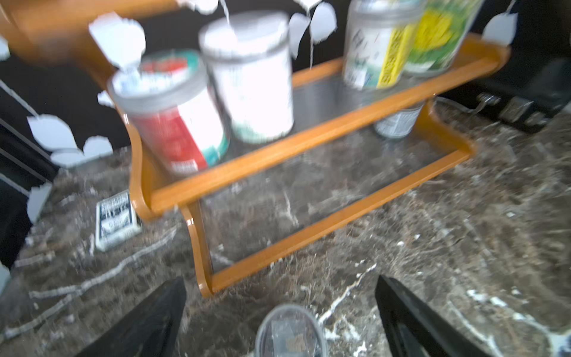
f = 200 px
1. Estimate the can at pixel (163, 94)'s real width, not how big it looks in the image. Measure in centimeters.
About 7.1 centimeters
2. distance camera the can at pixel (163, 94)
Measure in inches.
About 6.2 inches
